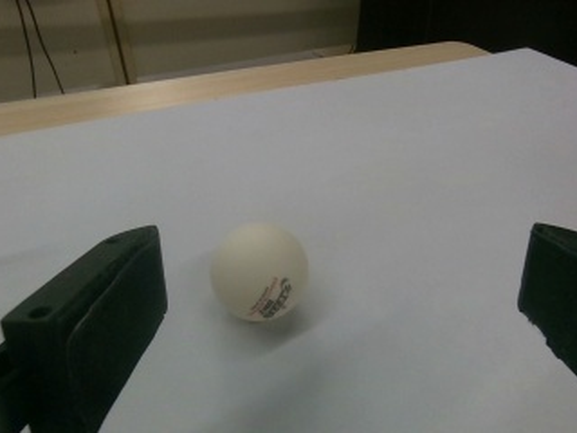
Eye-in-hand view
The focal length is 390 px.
Question: Relative to the camera, is the surface at 168,40 nearer than the ball at 260,271?
Answer: nope

Question: Which one is closer to the lens, the surface at 27,242 or the surface at 529,361, in this image? Reply in plain English.
Answer: The closer one is the surface at 529,361.

Question: How much distance separates the camera from the surface at 377,157? Reply in plain English.
Answer: Looks like 0.266 meters.

Question: Tell me the distance between the camera and the surface at 314,18. Reply in plain English.
Answer: I'd estimate 1.506 meters.

Question: Depth of the surface at 67,396 from the viewer? Reply in plain English.
Answer: Depth: 0.060 meters.

Question: How far does the surface at 80,141 lie from the point of view of this shot? Reply in plain English.
Answer: 0.262 meters from the camera.

Question: Straight-line distance, the surface at 377,157 to the ball at 260,271? Reply in plain English.
Answer: roughly 0.153 meters

